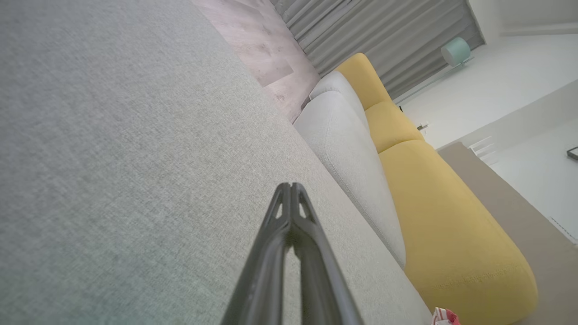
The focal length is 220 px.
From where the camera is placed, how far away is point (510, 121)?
1.56 meters

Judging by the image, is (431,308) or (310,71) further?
(310,71)

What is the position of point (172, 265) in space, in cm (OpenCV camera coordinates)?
(-6.5, 5.2, 12.2)

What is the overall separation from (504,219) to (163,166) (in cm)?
146.8

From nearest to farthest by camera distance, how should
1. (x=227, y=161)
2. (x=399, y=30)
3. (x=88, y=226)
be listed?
(x=88, y=226), (x=227, y=161), (x=399, y=30)

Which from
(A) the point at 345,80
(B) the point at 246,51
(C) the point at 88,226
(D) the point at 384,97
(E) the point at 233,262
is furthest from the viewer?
(D) the point at 384,97

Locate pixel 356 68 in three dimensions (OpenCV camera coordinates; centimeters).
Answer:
(77.8, -120.7, 253.7)

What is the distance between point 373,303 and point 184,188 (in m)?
0.27

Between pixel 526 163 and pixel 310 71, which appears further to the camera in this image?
pixel 310 71

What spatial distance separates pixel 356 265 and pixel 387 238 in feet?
1.56

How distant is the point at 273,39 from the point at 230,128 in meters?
2.31

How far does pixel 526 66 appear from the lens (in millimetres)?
1849

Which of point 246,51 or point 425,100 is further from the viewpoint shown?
point 425,100

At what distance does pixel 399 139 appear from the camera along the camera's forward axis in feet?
5.39

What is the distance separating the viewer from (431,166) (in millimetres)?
1202

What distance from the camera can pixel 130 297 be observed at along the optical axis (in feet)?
0.33

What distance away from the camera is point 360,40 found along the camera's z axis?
3.12 metres

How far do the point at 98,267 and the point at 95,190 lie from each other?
0.04 meters

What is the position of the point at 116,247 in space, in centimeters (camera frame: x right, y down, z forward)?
(-8.5, 3.7, 10.6)

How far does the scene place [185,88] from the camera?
0.20 meters

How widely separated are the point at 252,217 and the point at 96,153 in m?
0.11

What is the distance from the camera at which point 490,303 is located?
2.207 ft

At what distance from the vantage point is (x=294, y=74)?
2144 mm
